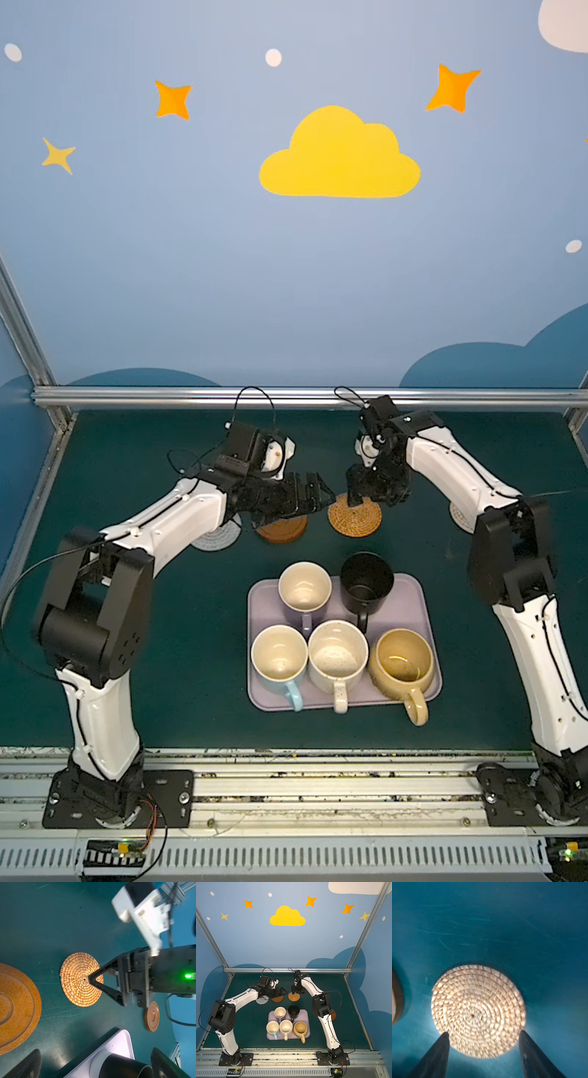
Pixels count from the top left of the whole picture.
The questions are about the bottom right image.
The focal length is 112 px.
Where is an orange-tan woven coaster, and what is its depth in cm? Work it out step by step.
Position in the image: (478, 1010)
Endpoints: (431, 1011), (526, 1011)
Size in pixels = 526 − 431 = 95 px
Physical size ≈ 10.7 cm
Distance = focal length × physical size / size in pixels = 112 × 10.7 / 95 = 12.6 cm
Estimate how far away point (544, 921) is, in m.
0.093
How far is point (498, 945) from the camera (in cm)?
10.5
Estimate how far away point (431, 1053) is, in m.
0.070
